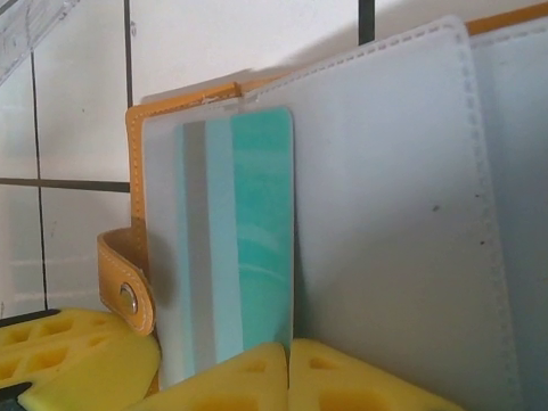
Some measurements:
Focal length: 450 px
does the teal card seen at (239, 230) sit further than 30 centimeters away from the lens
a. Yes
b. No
b
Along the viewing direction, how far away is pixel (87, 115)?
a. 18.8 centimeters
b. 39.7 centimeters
a
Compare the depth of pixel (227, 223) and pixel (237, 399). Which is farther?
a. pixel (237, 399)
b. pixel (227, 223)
b
